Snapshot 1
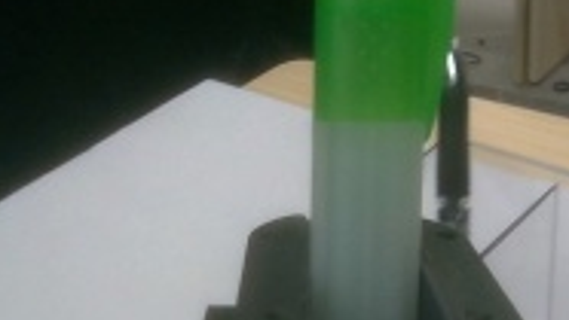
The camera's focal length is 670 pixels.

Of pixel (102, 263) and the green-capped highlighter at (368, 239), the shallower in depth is the green-capped highlighter at (368, 239).
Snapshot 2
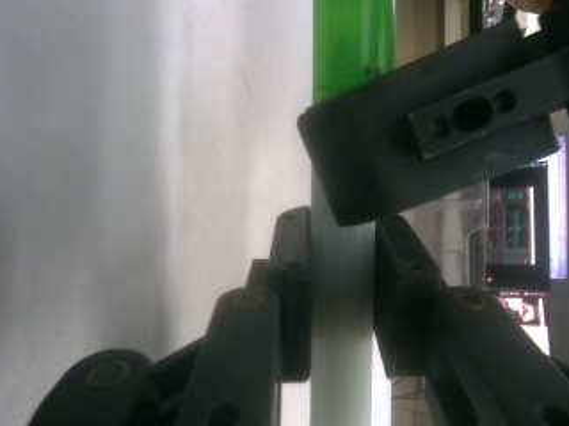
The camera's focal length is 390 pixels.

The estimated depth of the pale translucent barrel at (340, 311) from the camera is 8 centimetres.
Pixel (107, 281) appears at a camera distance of 10 centimetres.
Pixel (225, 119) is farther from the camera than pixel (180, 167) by 2 centimetres.
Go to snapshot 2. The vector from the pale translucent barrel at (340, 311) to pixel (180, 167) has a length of 7 centimetres.
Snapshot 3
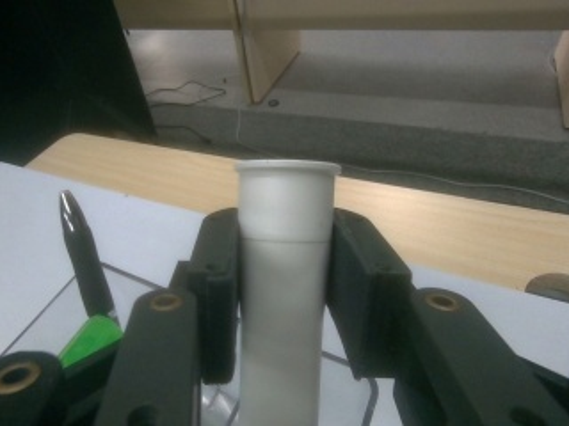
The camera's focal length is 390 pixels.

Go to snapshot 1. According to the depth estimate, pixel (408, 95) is 8 centimetres from the camera.
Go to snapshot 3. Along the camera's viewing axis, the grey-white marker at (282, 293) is 8 centimetres out.
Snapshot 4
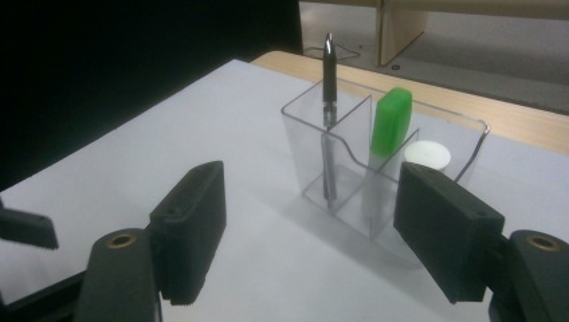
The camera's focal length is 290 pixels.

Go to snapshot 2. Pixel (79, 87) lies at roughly 9 centimetres from the camera.
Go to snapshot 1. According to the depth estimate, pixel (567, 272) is 22 centimetres from the camera.
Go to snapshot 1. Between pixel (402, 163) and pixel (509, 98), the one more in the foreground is pixel (402, 163).
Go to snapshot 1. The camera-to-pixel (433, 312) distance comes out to 8 centimetres.
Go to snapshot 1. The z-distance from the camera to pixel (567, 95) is 174 centimetres.
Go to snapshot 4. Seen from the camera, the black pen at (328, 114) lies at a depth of 25 centimetres.
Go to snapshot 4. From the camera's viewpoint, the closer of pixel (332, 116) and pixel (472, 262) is pixel (472, 262).
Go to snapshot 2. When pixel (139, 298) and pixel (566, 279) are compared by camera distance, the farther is pixel (566, 279).
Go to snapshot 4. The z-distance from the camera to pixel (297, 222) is 27 centimetres.
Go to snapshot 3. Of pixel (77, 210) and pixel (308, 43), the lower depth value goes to pixel (77, 210).
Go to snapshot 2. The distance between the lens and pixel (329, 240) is 8 centimetres.
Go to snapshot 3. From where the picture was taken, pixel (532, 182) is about 145 centimetres away.
